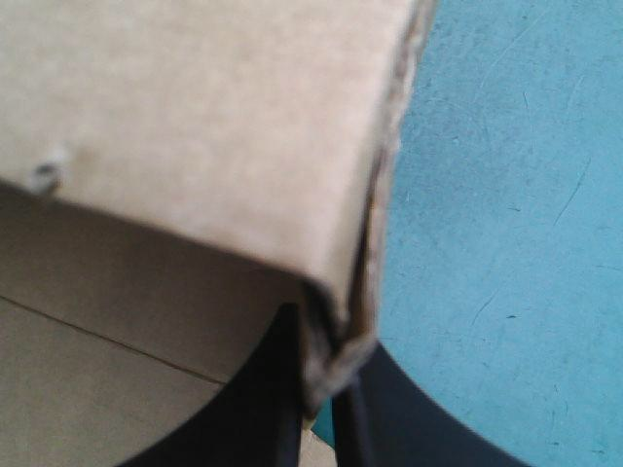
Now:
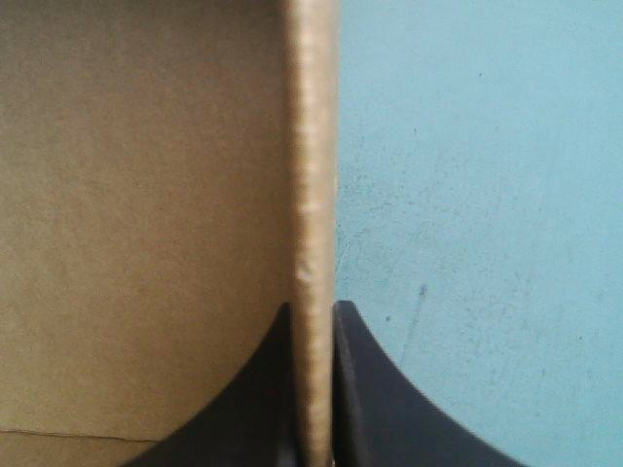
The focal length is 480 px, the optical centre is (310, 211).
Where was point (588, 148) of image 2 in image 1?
out of view
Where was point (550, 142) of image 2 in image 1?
out of view
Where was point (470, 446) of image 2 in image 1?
on the gripper
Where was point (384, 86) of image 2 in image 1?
out of view
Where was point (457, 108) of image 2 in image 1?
out of view
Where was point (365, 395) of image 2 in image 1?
on the gripper
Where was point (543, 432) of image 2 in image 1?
out of view
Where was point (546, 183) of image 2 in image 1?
out of view
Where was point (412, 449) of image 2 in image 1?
on the gripper
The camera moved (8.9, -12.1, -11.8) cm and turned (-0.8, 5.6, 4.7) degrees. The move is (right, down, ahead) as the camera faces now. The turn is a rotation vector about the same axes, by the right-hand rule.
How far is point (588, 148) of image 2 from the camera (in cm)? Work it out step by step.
In image 1: out of view, so can't triangulate
Depth by eye ~ 44.0 cm
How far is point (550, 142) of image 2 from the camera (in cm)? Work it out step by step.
In image 1: out of view, so can't triangulate
Depth by eye ~ 43.9 cm
